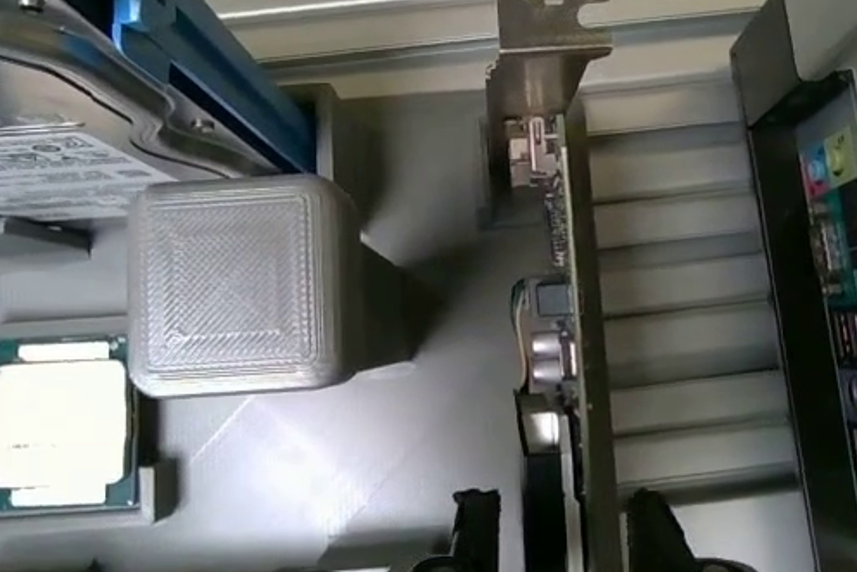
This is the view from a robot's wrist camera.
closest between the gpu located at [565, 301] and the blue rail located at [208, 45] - The blue rail.
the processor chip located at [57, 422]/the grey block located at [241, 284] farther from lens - The processor chip.
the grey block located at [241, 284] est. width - 0.030 m.
